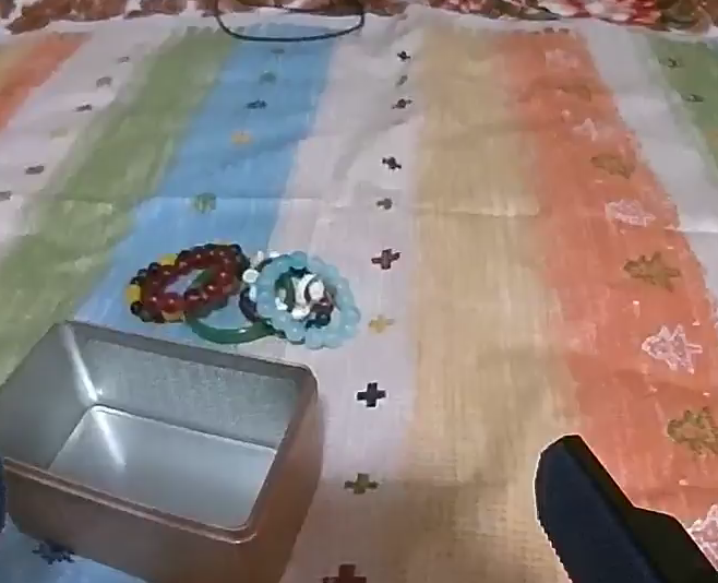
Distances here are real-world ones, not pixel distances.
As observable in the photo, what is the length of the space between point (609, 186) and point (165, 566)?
43.6 cm

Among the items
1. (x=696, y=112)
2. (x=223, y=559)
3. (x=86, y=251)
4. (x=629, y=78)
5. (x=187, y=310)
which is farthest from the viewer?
(x=629, y=78)

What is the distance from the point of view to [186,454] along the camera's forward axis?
337 millimetres

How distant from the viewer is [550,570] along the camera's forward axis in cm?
28.3

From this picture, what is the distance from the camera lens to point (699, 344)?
1.287ft

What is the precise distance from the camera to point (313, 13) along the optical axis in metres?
0.827

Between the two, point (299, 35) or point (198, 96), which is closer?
point (198, 96)

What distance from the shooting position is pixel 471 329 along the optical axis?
0.405 m

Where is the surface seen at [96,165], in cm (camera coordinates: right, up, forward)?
(-23.4, 11.3, 56.3)

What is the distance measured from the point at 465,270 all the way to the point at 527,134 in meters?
0.203

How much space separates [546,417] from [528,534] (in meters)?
0.074

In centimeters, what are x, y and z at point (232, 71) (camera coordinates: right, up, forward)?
(-13.5, 24.0, 69.7)

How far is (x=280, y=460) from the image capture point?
263mm

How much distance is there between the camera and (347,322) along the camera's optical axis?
0.410m

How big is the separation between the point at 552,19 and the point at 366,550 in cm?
74.2

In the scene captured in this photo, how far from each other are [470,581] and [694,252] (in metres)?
0.310

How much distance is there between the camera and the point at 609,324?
40.8 centimetres

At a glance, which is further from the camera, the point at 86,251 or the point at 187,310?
the point at 86,251

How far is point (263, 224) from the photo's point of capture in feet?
1.608

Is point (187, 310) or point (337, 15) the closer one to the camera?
point (187, 310)

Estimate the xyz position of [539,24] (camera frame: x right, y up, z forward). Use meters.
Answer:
(0.236, 0.334, 0.786)

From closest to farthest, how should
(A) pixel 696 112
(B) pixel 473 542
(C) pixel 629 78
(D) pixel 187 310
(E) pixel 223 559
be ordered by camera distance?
(E) pixel 223 559 → (B) pixel 473 542 → (D) pixel 187 310 → (A) pixel 696 112 → (C) pixel 629 78

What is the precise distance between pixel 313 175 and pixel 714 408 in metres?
0.345
